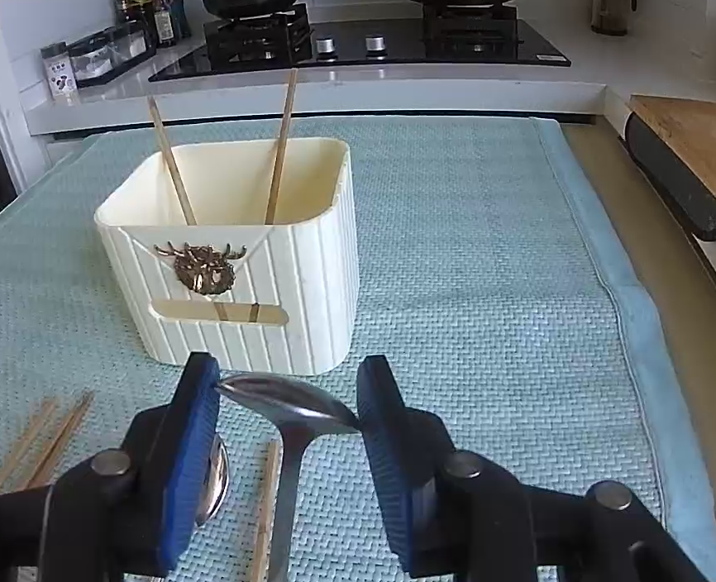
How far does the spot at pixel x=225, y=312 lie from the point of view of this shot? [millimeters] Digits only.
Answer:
317
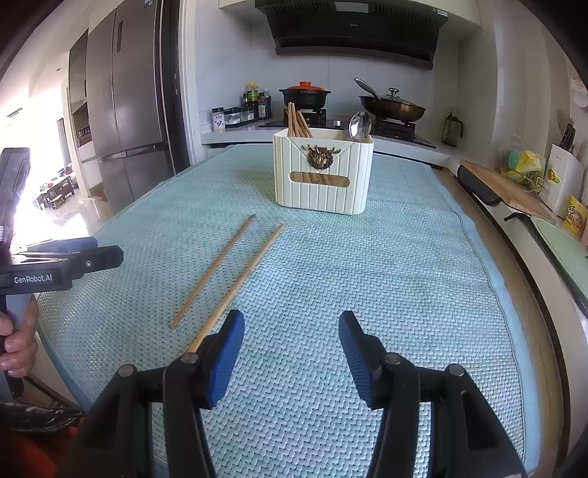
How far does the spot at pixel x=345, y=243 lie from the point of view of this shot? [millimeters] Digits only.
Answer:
300
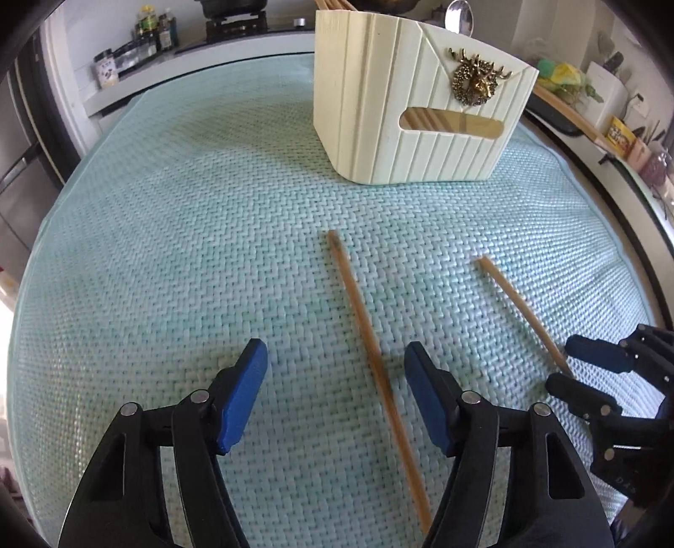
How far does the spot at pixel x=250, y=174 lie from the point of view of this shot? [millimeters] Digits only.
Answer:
185
